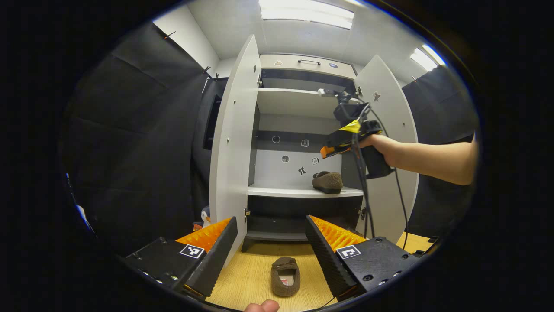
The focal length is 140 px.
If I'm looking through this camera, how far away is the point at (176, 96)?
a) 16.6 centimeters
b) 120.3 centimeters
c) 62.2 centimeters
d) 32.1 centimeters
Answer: c)
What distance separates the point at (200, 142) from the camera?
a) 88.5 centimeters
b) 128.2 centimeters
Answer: a)
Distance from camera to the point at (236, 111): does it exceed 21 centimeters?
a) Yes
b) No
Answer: a)
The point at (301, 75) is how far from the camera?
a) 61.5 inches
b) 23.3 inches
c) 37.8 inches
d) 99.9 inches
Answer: b)
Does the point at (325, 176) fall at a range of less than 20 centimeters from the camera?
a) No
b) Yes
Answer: a)
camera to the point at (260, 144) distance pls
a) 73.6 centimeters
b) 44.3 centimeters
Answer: a)
